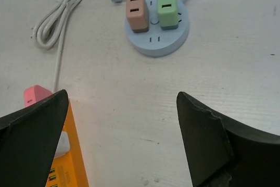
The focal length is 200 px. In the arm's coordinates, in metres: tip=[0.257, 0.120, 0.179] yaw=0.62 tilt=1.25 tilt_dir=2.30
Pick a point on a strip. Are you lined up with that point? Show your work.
Strip: pixel (74, 167)
Spot straight below the gripper: (161, 122)
Error right in the picture ≈ -0.122 m
Error up in the picture ≈ -0.062 m
Picture right, in the arm's axes = (cos(yaw), sin(yaw)) = (cos(0.62), sin(0.62)) = (0.814, 0.581)
Picture up, in the arm's axes = (-sin(yaw), cos(yaw)) = (-0.581, 0.814)
Move = error right × picture right + error up × picture up = -0.122 × (0.814, 0.581) + (-0.062) × (-0.581, 0.814) = (-0.063, -0.121) m
New position = tip + move = (0.257, 0.120) + (-0.063, -0.121) = (0.194, -0.001) m
Distance to move = √((-0.063)² + (-0.121)²) = 0.136 m
Lined up (within 0.02 m)? 0.136 ≥ 0.02, so no
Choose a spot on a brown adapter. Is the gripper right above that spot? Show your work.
Brown adapter: pixel (137, 11)
Spot straight below the gripper: (161, 122)
Error right in the picture ≈ -0.013 m
Error up in the picture ≈ 0.141 m
Picture right, in the arm's axes = (cos(yaw), sin(yaw)) = (cos(0.62), sin(0.62)) = (0.814, 0.581)
Picture up, in the arm's axes = (-sin(yaw), cos(yaw)) = (-0.581, 0.814)
Move = error right × picture right + error up × picture up = -0.013 × (0.814, 0.581) + 0.141 × (-0.581, 0.814) = (-0.093, 0.107) m
New position = tip + move = (0.257, 0.120) + (-0.093, 0.107) = (0.164, 0.227) m
Distance to move = √((-0.093)² + 0.107²) = 0.142 m
Lined up (within 0.02 m)? 0.142 ≥ 0.02, so no
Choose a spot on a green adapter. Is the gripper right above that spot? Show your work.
Green adapter: pixel (167, 8)
Spot straight below the gripper: (161, 122)
Error right in the picture ≈ 0.029 m
Error up in the picture ≈ 0.138 m
Picture right, in the arm's axes = (cos(yaw), sin(yaw)) = (cos(0.62), sin(0.62)) = (0.814, 0.581)
Picture up, in the arm's axes = (-sin(yaw), cos(yaw)) = (-0.581, 0.814)
Move = error right × picture right + error up × picture up = 0.029 × (0.814, 0.581) + 0.138 × (-0.581, 0.814) = (-0.057, 0.129) m
New position = tip + move = (0.257, 0.120) + (-0.057, 0.129) = (0.200, 0.249) m
Distance to move = √((-0.057)² + 0.129²) = 0.141 m
Lined up (within 0.02 m)? 0.141 ≥ 0.02, so no
